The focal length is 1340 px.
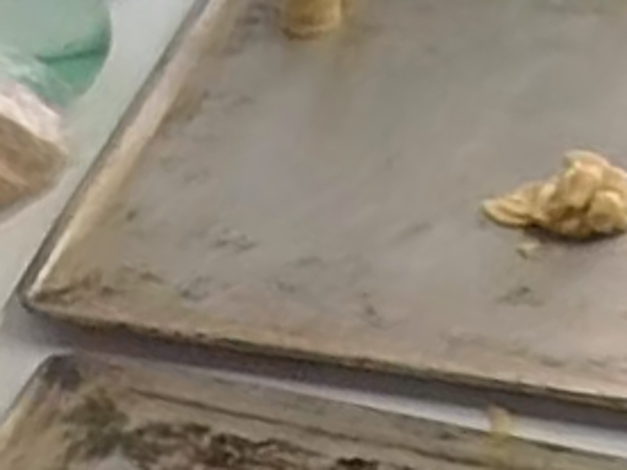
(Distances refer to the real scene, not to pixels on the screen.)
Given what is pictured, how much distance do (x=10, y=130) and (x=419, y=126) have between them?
0.628 feet

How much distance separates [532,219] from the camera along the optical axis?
0.596m

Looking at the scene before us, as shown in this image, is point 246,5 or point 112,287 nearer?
point 112,287

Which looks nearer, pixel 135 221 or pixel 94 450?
pixel 94 450

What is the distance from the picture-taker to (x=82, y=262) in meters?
0.573

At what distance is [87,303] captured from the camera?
549mm

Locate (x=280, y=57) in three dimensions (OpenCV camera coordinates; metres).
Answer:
(-0.017, -0.093, 0.710)

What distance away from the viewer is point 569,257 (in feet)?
1.904

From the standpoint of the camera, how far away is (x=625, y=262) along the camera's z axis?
0.576 m

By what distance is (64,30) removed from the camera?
679 millimetres

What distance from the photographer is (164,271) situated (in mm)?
576

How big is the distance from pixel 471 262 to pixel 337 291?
62 millimetres

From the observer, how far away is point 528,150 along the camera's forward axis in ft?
2.103

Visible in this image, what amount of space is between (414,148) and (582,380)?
0.537ft

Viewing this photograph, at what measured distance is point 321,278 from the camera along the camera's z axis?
0.564 meters

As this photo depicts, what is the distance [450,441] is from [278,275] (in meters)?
0.116

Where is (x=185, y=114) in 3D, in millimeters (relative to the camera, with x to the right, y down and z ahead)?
(-63, -59, 665)

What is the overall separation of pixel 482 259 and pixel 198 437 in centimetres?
15.2

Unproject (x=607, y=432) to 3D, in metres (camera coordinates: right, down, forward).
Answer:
(0.109, 0.073, 0.491)

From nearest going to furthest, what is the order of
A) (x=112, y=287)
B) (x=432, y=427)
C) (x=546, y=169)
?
(x=432, y=427)
(x=112, y=287)
(x=546, y=169)

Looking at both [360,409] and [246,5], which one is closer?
[360,409]

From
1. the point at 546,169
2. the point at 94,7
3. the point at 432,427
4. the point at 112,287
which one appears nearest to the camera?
the point at 432,427

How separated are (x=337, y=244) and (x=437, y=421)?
109mm
